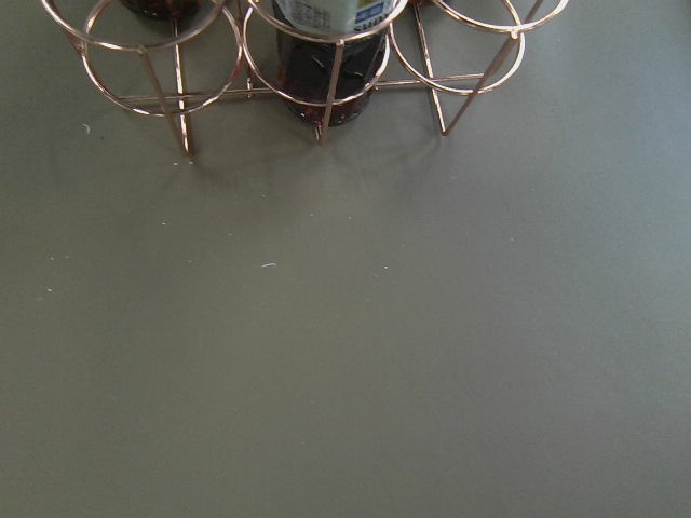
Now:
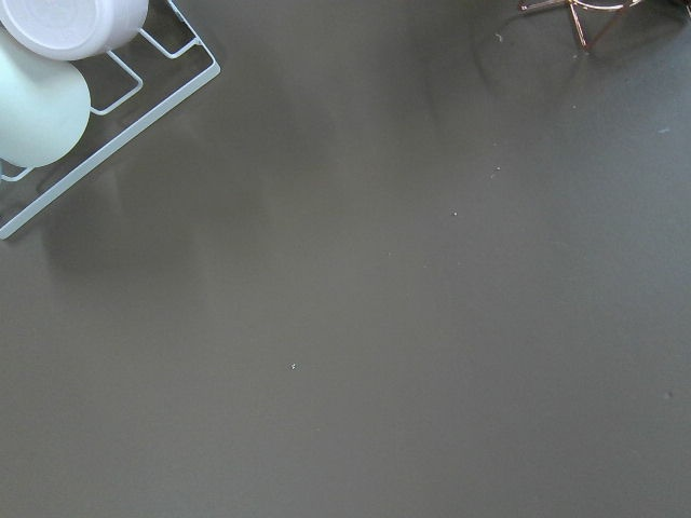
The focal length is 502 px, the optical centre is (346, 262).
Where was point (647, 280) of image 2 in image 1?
[210, 454]
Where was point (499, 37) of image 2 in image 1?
[86, 128]
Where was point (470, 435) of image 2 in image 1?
out of view
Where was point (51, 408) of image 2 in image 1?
out of view
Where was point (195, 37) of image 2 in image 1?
out of view
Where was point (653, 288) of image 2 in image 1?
[216, 467]
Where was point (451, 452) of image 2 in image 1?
out of view
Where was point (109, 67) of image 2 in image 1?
out of view
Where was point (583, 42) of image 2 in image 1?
[186, 149]
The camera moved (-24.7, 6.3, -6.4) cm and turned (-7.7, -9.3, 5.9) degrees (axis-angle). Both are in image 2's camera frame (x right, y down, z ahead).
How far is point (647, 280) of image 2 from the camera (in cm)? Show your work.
In image 1: (210, 454)
Lens distortion: small
Without the rotation = (210, 454) rotated by (7.7, 9.3, -5.9) degrees = (314, 384)
Parallax in x = 314 - 647 = -333 px
Pixels from centre = 314 - 346 = -32 px
Depth = (focal length · move right - pixels from centre · move ahead) / parallax = (502 · (-24.7) - (-32) · (-6.4)) / (-333) = (-12399.4 - 204.8) / (-333) = -12604.2 / (-333) = 37.9 cm
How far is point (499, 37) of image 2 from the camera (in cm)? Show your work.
In image 1: (86, 128)
Lens distortion: small
Without the rotation = (86, 128) rotated by (7.7, 9.3, -5.9) degrees = (159, 88)
Parallax in x = 159 - 499 = -340 px
Pixels from centre = 159 - 346 = -187 px
Depth = (focal length · move right - pixels from centre · move ahead) / parallax = (502 · (-24.7) - (-187) · (-6.4)) / (-340) = (-12399.4 - 1196.8) / (-340) = -13596.2 / (-340) = 40.0 cm
